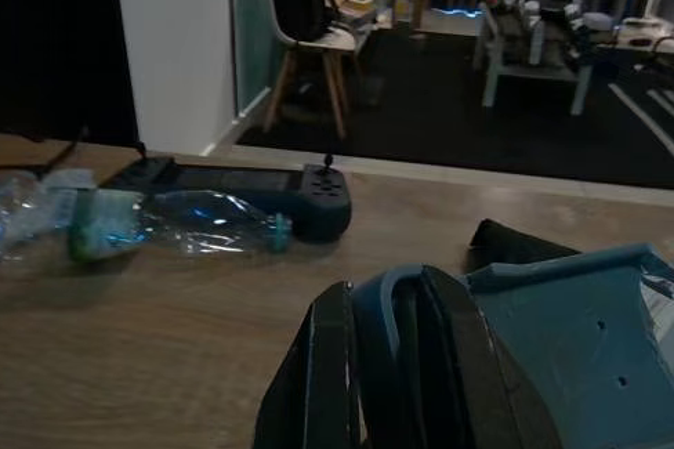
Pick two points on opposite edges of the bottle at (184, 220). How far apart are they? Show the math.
Actual size: about 14.7 cm
Edges: (71, 226), (283, 216)
Apparent size = sqrt((283 - 71)^2 + (226 - 216)^2) = 212 px
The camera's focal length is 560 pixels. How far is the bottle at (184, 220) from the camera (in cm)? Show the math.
Distance from the camera = focal length * actual size / apparent size = 560 * 14.7 / 212 = 38.8 cm
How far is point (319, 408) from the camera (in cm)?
7.1
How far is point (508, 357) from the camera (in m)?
0.08
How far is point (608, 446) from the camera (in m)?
0.13
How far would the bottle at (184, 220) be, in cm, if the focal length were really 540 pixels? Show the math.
Distance from the camera = focal length * actual size / apparent size = 540 * 14.7 / 212 = 37.4 cm
